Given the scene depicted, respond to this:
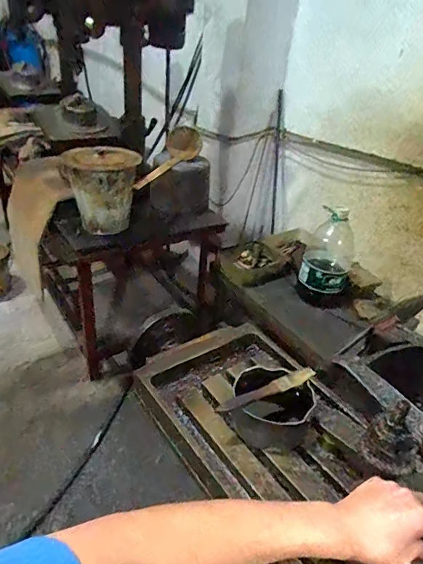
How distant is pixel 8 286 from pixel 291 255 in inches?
55.09

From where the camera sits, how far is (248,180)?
2.209m

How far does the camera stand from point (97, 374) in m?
1.794

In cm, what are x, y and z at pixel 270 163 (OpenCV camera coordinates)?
(30.2, -61.3, 213.2)

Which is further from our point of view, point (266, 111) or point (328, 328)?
point (266, 111)

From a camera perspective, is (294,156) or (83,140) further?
(294,156)

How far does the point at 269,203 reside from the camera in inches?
89.58

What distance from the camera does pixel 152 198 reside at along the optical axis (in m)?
1.529

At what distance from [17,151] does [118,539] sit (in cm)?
208.5

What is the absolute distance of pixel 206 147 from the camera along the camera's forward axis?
2.241m

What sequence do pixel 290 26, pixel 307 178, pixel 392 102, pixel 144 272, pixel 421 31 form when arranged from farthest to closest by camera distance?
1. pixel 144 272
2. pixel 307 178
3. pixel 290 26
4. pixel 392 102
5. pixel 421 31

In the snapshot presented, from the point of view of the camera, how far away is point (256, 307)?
1.615 meters

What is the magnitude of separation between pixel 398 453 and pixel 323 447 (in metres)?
0.104

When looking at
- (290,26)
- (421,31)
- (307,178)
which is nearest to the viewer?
(421,31)

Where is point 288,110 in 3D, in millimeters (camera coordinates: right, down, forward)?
(376, -844, 2030)

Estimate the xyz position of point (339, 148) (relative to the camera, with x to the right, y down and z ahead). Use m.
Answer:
(0.597, -0.625, 1.936)

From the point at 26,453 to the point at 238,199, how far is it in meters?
1.563

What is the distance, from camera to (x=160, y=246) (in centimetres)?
169.1

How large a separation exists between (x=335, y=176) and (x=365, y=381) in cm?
159.5

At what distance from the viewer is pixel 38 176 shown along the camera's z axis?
5.488 feet

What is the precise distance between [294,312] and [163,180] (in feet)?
2.283

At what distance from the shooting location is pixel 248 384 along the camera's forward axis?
1.950 ft
